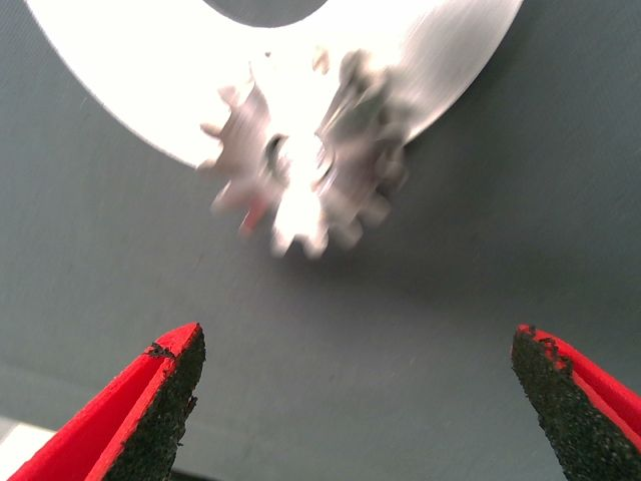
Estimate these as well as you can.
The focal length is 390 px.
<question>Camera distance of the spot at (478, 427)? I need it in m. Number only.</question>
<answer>0.193</answer>
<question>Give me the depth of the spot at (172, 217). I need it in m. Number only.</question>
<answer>0.154</answer>
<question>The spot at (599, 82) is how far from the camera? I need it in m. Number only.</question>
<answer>0.114</answer>
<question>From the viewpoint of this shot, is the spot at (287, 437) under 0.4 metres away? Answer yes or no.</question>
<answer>yes</answer>
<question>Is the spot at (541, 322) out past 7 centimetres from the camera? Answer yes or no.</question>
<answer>yes</answer>
